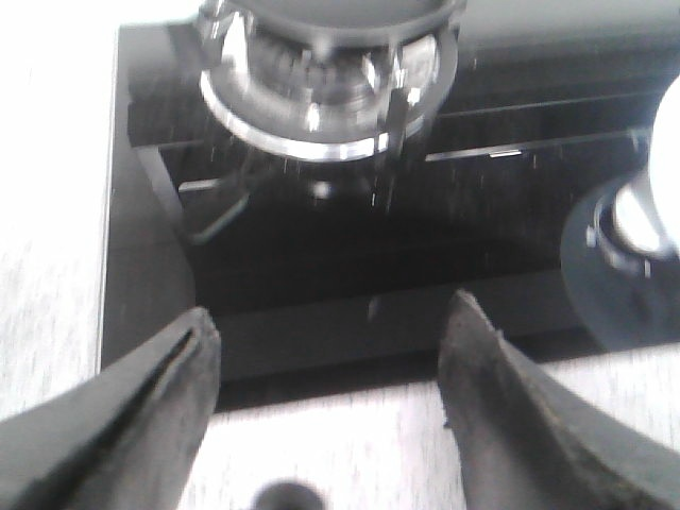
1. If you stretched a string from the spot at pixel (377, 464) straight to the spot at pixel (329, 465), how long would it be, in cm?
approx 2.3 centimetres
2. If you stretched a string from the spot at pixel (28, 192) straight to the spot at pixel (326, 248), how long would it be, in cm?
approx 19.0 centimetres
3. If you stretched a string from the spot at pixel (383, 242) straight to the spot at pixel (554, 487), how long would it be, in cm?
approx 24.3 centimetres
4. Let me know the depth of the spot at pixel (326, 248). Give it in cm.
The depth is 30.9 centimetres.
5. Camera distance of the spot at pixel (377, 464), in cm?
Approximately 25.5 centimetres.
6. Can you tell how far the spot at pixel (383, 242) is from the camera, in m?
I'd estimate 0.312 metres.
